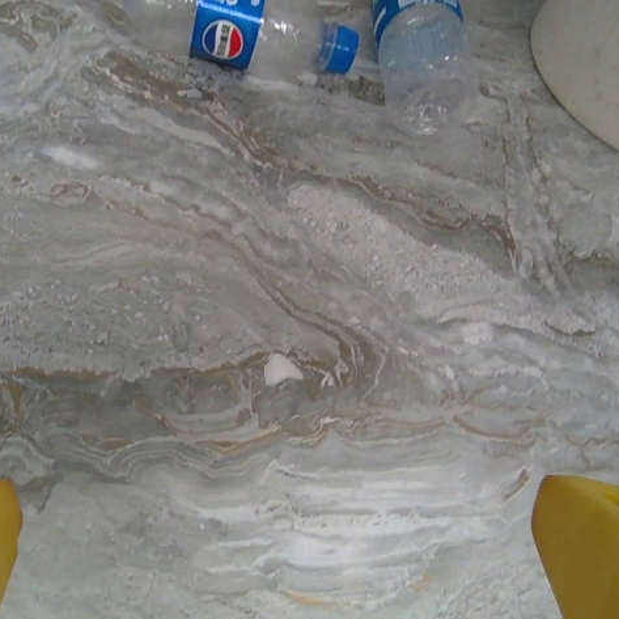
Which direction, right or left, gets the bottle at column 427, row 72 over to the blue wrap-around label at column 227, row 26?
Left.
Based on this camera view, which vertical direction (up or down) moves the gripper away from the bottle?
Down.
